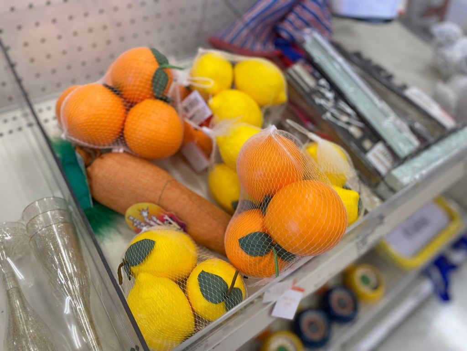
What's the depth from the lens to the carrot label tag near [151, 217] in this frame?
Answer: 552 mm.
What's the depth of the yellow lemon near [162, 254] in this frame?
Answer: 483 mm.
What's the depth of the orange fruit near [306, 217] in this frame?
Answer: 454 mm.
